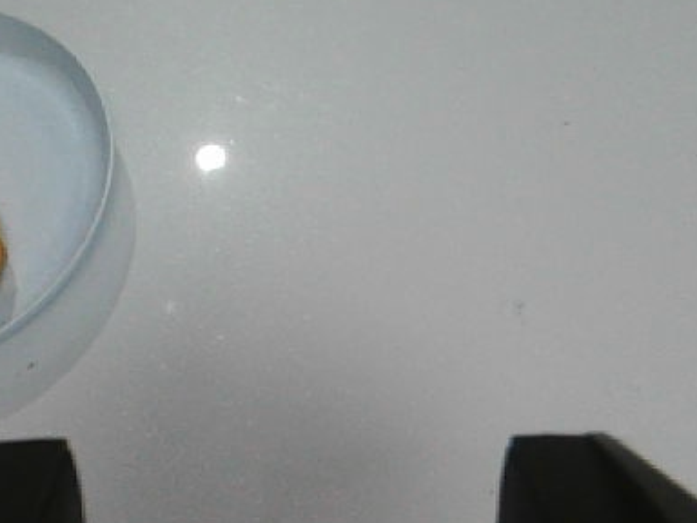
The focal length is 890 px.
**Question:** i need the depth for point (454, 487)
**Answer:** About 13.3 in from the camera.

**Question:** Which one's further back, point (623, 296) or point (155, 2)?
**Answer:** The farther one is point (155, 2).

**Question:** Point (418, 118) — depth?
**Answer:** Its depth is about 16.0 in.

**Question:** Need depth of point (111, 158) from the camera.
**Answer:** Maybe 14.8 in.

